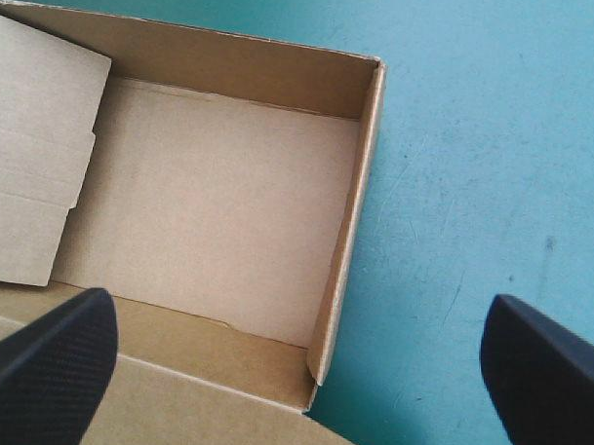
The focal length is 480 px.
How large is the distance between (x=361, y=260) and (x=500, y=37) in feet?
0.670

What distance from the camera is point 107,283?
38.3 cm

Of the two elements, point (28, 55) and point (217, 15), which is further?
point (217, 15)

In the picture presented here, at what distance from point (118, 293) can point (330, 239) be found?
0.560ft

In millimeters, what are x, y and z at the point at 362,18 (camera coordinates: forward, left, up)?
(387, -53, 167)

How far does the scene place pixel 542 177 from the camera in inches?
13.94

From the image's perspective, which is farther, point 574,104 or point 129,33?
point 574,104

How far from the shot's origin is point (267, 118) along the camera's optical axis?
386 mm

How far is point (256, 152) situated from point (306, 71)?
0.097 metres

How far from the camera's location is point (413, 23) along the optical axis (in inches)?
15.01

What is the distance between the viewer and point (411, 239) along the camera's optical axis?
1.187 ft

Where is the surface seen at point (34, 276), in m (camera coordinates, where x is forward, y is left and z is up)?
(0.357, 0.192, -0.039)

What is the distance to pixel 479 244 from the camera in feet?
1.164

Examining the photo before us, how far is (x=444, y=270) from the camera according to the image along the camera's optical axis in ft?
1.168

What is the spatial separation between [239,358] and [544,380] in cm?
23.4

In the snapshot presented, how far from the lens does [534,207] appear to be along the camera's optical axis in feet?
1.157

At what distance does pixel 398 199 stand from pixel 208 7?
22.9 cm

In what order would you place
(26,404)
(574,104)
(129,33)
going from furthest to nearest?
1. (574,104)
2. (129,33)
3. (26,404)

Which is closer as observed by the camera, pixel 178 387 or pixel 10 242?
pixel 178 387

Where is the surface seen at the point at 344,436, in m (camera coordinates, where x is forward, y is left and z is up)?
(0.350, -0.034, -0.151)

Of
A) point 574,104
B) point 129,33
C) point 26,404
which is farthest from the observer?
point 574,104

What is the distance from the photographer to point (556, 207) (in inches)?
13.80

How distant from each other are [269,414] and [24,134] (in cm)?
25.0
